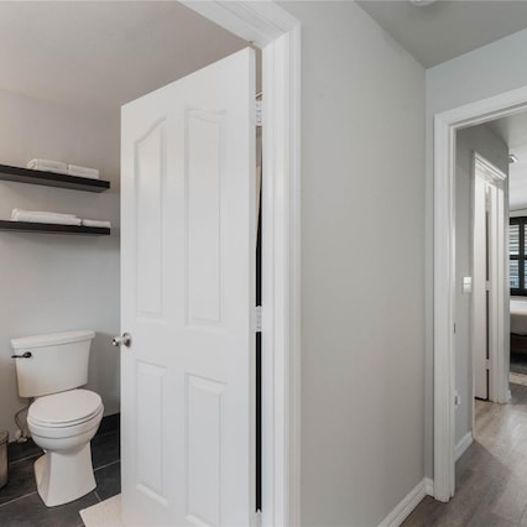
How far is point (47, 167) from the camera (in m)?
2.48
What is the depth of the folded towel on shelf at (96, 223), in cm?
269.4
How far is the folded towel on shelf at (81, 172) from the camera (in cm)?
261.0
